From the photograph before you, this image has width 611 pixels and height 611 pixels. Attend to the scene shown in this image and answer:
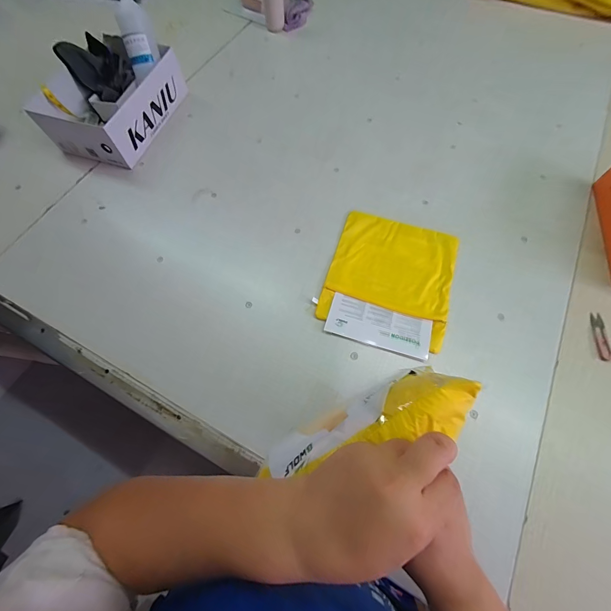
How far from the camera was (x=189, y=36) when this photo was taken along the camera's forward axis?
1280 millimetres

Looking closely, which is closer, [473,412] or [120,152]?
[473,412]

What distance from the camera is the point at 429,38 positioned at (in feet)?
3.472

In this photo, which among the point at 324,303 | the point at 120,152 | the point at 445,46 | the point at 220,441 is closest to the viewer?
the point at 220,441

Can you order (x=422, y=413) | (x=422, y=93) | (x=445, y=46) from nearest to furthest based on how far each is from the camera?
(x=422, y=413) → (x=422, y=93) → (x=445, y=46)

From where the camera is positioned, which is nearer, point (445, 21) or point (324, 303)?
point (324, 303)

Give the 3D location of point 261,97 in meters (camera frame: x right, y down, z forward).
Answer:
(-0.140, -0.666, 0.926)

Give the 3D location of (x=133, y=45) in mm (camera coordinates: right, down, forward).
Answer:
(-476, -719, 801)

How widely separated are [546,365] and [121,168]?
1117 mm

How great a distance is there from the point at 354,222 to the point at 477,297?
0.323m

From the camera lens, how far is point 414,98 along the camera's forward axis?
922 mm

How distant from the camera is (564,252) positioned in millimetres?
667

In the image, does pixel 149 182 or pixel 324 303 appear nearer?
pixel 324 303

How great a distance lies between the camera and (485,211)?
0.725m

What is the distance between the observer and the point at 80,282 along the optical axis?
0.748m

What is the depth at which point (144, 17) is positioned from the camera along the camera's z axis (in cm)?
79.5

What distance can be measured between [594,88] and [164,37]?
1.629m

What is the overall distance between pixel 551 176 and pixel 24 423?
93.44 inches

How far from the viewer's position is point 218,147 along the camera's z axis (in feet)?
2.687

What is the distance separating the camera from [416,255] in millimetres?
666

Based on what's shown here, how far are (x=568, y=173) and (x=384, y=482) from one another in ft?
3.174

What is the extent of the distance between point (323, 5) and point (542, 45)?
83.2 cm

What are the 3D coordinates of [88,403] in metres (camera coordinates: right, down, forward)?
(-1.223, 0.552, 1.629)
